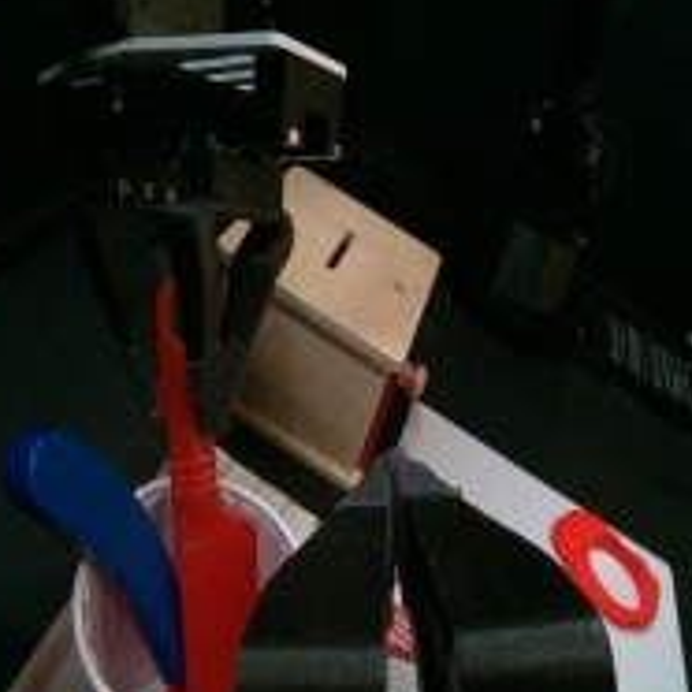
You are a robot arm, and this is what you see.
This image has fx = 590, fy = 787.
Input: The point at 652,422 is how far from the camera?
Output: Roughly 0.731 m.
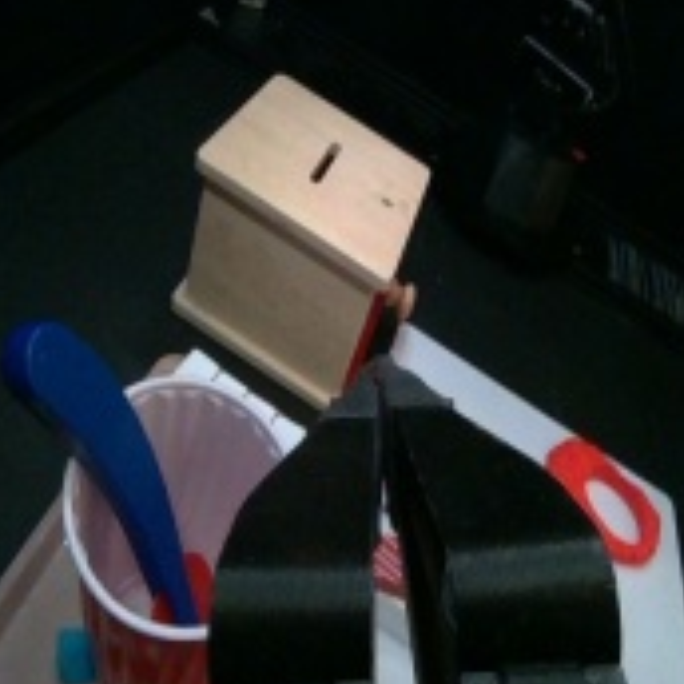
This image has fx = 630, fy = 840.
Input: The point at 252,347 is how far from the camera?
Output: Roughly 0.488 m.
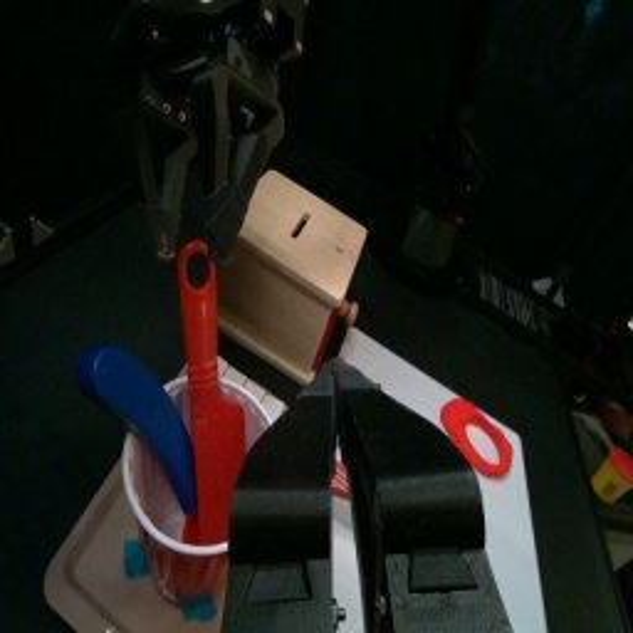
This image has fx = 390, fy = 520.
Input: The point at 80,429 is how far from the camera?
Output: Roughly 0.355 m.
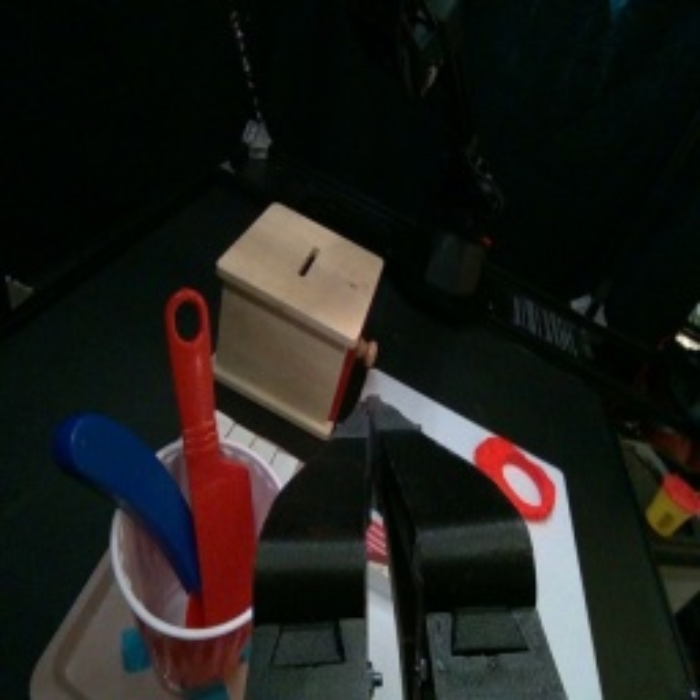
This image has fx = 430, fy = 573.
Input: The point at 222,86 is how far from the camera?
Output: Roughly 0.764 m.
